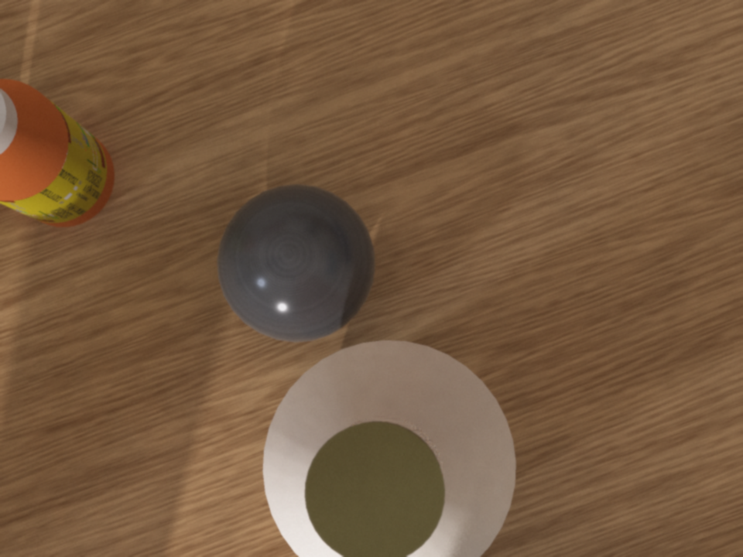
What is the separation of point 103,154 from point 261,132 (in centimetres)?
7.1

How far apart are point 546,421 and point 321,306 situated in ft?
0.394

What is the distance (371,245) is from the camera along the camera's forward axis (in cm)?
54.8

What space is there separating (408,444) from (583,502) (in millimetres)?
312

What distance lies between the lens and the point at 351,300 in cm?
53.7

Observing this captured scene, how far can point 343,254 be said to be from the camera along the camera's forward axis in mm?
529

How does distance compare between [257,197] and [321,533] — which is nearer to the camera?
[321,533]

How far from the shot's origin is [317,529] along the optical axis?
0.916ft

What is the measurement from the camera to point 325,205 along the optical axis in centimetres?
53.5

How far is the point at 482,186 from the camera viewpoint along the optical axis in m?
0.588

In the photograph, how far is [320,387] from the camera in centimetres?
38.0

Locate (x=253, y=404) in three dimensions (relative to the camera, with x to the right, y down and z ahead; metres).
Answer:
(-0.052, 0.056, 0.583)

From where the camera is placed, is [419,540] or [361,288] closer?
[419,540]

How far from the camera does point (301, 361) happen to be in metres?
0.584

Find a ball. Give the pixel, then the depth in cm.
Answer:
[296,263], 52.2 cm

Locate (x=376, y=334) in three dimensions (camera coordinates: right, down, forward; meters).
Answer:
(0.002, 0.025, 0.584)

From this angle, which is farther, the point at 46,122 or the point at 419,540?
the point at 46,122

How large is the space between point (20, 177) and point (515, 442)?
239 millimetres
